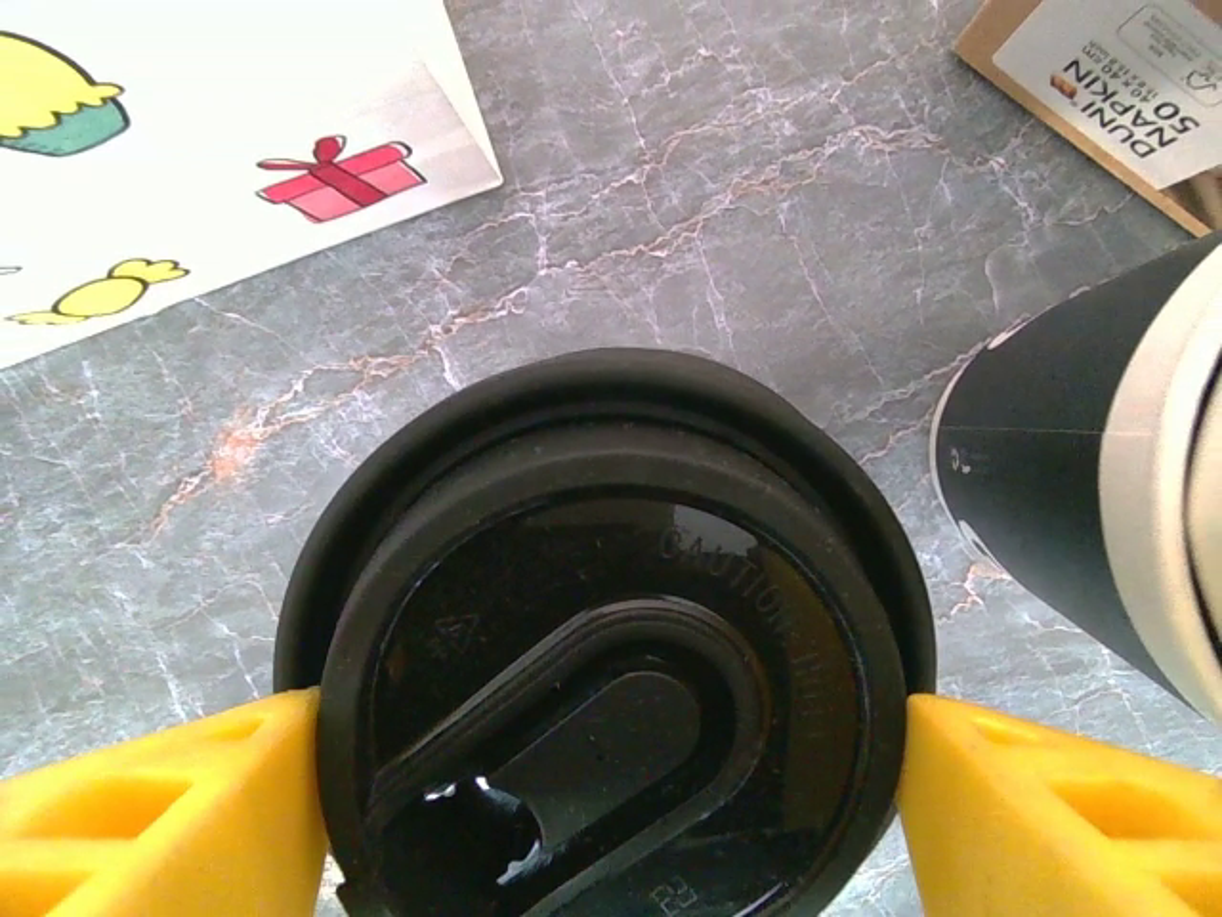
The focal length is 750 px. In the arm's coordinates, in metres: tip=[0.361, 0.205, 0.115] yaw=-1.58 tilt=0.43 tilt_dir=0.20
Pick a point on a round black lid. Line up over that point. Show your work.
Round black lid: pixel (611, 631)
Going straight down, the gripper lands at: (621, 733)
Error right in the image ~ 0.000 m
Error up in the image ~ 0.016 m
Image right, in the arm's axes = (cos(yaw), sin(yaw)) = (cos(-1.58), sin(-1.58)) = (-0.009, -1.000)
Image up, in the arm's axes = (-sin(yaw), cos(yaw)) = (1.000, -0.009)
Move = error right * image right + error up * image up = 0.000 * (-0.009, -1.000) + 0.016 * (1.000, -0.009) = (0.016, 0.000) m
Target = tip + move = (0.361, 0.205) + (0.016, 0.000) = (0.377, 0.205) m
Length of the move = sqrt(0.016**2 + 0.000**2) = 0.016 m
Already lined up (within 0.02 m)? 0.016 < 0.02, so yes
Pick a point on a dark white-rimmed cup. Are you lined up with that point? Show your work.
Dark white-rimmed cup: pixel (1098, 478)
Going straight down, the gripper lands at: (621, 733)
Error right in the image ~ 0.062 m
Error up in the image ~ 0.033 m
Image right, in the arm's axes = (cos(yaw), sin(yaw)) = (cos(-1.58), sin(-1.58)) = (-0.009, -1.000)
Image up, in the arm's axes = (-sin(yaw), cos(yaw)) = (1.000, -0.009)
Move = error right * image right + error up * image up = 0.062 * (-0.009, -1.000) + 0.033 * (1.000, -0.009) = (0.032, -0.062) m
Target = tip + move = (0.361, 0.205) + (0.032, -0.062) = (0.393, 0.143) m
Length of the move = sqrt(0.032**2 + (-0.062)**2) = 0.070 m
Lined up (within 0.02 m)? 0.070 >= 0.02, so no
